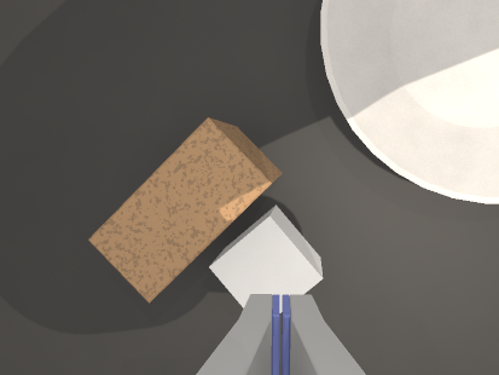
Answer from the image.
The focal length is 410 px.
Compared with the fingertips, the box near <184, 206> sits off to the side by 4 cm left.
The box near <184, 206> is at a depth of 16 cm.
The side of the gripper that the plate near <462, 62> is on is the right.
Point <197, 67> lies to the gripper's left.
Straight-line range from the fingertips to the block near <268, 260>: 6 cm.
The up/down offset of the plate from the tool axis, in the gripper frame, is 10 cm up.
